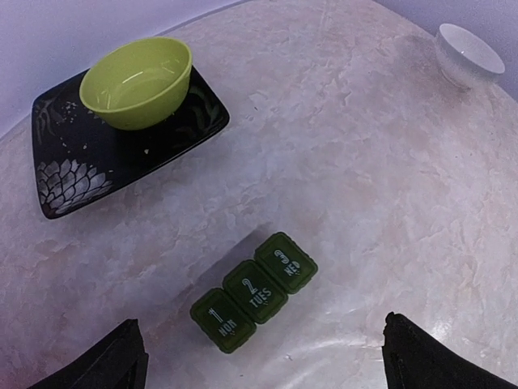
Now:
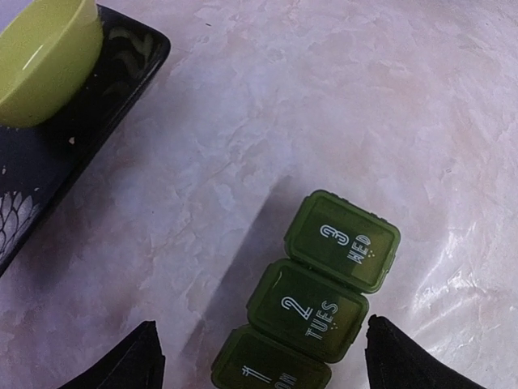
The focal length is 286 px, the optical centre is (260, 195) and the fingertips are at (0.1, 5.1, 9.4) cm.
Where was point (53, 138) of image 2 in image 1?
[132, 143]
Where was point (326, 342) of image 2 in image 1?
[258, 310]
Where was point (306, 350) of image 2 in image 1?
[246, 311]
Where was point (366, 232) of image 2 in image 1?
[299, 261]
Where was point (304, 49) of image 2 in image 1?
[309, 147]
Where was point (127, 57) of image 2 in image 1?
[198, 112]
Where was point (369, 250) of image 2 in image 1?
[297, 271]
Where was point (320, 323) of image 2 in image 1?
[258, 298]
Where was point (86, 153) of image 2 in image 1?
[153, 164]
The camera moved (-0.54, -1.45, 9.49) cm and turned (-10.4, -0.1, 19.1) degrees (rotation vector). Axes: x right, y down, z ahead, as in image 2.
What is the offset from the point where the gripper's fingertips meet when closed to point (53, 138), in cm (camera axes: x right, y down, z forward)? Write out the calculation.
In image 1: (132, 143)
Lens distortion: too large to triangulate
Depth: about 14.8 cm
Right of the camera: about -13.2 cm
Down from the camera: about -3.6 cm
From the fingertips = (right, down, depth) - fingertips = (-13.2, -3.6, 14.8) - (0.1, 5.1, 9.4) = (-13.3, -8.7, 5.4) cm
If I closed now, would that point be between the fingertips? no
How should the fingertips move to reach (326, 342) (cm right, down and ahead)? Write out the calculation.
In image 1: (258, 310)
Lens distortion: too large to triangulate
Depth: about 9.2 cm
Right of the camera: about 2.4 cm
Down from the camera: about 5.3 cm
From the fingertips = (right, down, depth) - fingertips = (2.4, 5.3, 9.2) - (0.1, 5.1, 9.4) = (2.3, 0.2, -0.2) cm
If I closed now, would that point be between the fingertips? maybe
